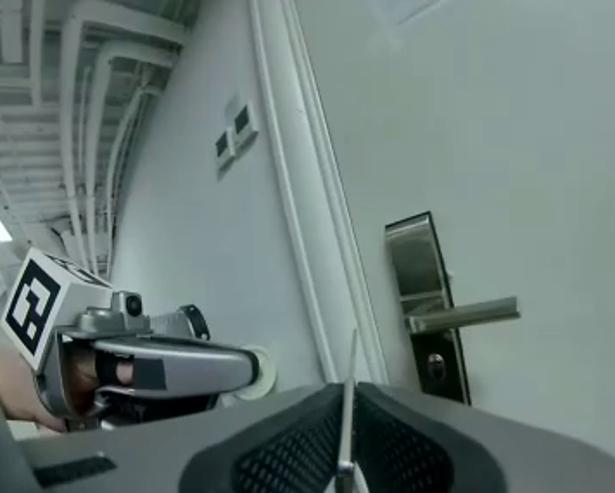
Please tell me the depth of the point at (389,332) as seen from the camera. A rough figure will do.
36 centimeters
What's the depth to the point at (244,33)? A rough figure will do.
61 centimeters
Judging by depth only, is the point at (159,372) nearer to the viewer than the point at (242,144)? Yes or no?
yes
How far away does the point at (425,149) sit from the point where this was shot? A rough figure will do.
30 centimeters
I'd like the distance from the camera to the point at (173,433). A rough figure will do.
6 centimeters
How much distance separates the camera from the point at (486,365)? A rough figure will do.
26 centimeters
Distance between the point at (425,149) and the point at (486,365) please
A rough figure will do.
29 centimeters
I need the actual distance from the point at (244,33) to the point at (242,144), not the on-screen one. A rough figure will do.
33 centimeters
